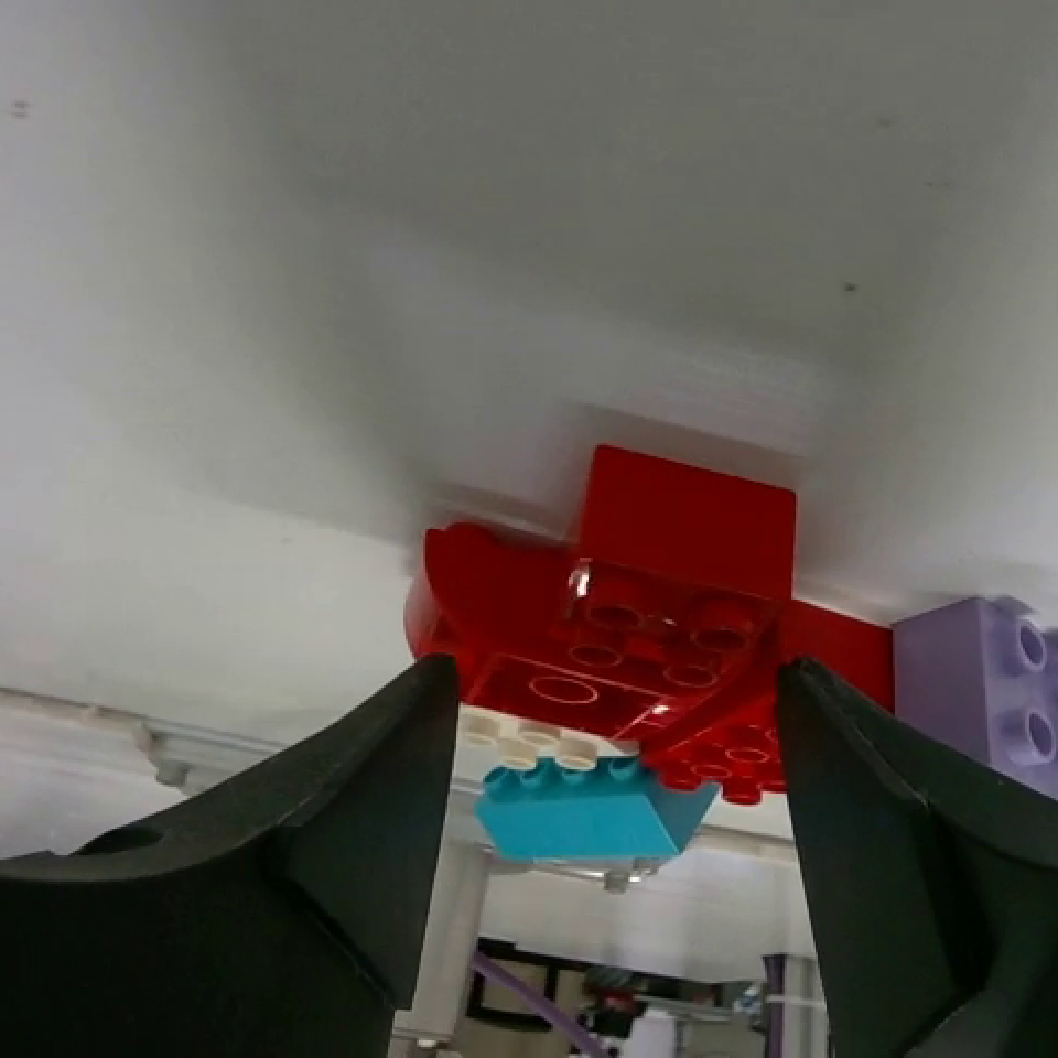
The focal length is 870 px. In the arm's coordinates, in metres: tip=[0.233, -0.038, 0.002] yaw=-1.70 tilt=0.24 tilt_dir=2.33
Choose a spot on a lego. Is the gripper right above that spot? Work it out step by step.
Lego: at (543, 814)
Spot straight below the gripper: (614, 665)
Gap right in the picture: about -0.019 m
Gap up in the picture: about -0.088 m
Picture right, in the arm's axes = (cos(yaw), sin(yaw)) = (cos(-1.70), sin(-1.70)) = (-0.129, -0.992)
Picture up, in the arm's axes = (-sin(yaw), cos(yaw)) = (0.992, -0.129)
Move = gap right * picture right + gap up * picture up = -0.019 * (-0.129, -0.992) + (-0.088) * (0.992, -0.129) = (-0.085, 0.030) m
Target = tip + move = (0.233, -0.038) + (-0.085, 0.030) = (0.148, -0.008) m
Distance to move = sqrt((-0.085)^2 + 0.030^2) = 0.090 m
Lined up (within 0.02 m)? 0.090 >= 0.02, so no
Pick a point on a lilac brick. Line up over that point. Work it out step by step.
Lilac brick: at (999, 688)
Spot straight below the gripper: (614, 665)
Gap right in the picture: about 0.064 m
Gap up in the picture: about 0.001 m
Picture right, in the arm's axes = (cos(yaw), sin(yaw)) = (cos(-1.70), sin(-1.70)) = (-0.129, -0.992)
Picture up, in the arm's axes = (-sin(yaw), cos(yaw)) = (0.992, -0.129)
Move = gap right * picture right + gap up * picture up = 0.064 * (-0.129, -0.992) + 0.001 * (0.992, -0.129) = (-0.007, -0.064) m
Target = tip + move = (0.233, -0.038) + (-0.007, -0.064) = (0.226, -0.102) m
Distance to move = sqrt((-0.007)^2 + (-0.064)^2) = 0.064 m
Lined up before moving (within 0.02 m)? 0.064 >= 0.02, so no
